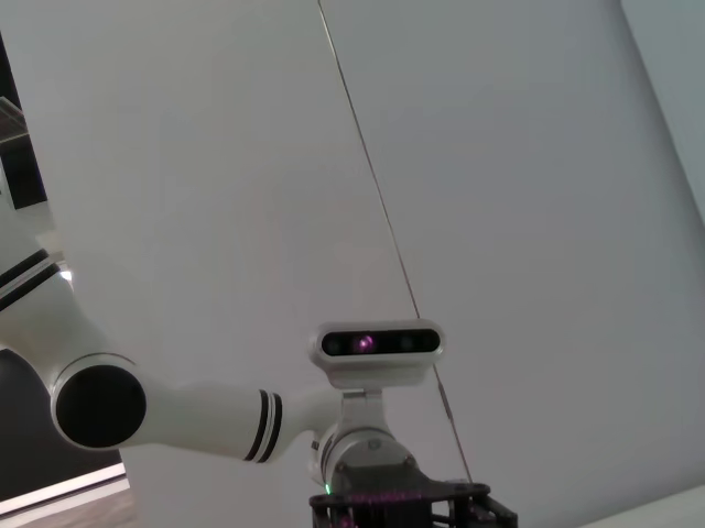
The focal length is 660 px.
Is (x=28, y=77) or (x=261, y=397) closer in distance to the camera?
(x=261, y=397)

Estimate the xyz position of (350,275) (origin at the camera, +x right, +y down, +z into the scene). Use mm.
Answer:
(-11, 11, 786)

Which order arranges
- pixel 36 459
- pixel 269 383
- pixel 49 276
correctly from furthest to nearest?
pixel 36 459
pixel 269 383
pixel 49 276

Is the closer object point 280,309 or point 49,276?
point 49,276

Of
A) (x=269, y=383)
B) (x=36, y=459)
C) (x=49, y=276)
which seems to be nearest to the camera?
(x=49, y=276)

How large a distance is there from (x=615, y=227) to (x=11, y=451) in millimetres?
3772

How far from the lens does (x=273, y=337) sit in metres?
0.773

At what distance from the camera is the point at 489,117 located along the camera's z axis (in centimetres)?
81.2

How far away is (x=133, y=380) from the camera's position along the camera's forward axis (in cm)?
45.9

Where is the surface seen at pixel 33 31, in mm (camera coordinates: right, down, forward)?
(-380, -274, 782)

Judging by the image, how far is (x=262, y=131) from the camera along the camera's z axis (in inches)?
31.18

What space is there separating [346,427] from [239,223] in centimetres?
38.2

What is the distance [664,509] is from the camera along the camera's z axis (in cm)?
75.6

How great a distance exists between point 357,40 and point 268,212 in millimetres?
236

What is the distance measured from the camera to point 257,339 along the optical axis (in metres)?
0.771

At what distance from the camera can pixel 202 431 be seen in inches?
19.57

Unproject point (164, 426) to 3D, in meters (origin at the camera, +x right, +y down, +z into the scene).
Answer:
(-0.139, 0.114, 0.476)

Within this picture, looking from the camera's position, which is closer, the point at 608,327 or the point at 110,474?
the point at 608,327

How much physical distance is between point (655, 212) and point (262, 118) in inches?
19.23

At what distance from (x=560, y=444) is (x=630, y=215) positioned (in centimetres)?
28.9

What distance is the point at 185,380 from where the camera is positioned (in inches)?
29.93

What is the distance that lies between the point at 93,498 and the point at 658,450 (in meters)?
3.507

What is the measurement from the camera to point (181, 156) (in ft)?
2.570
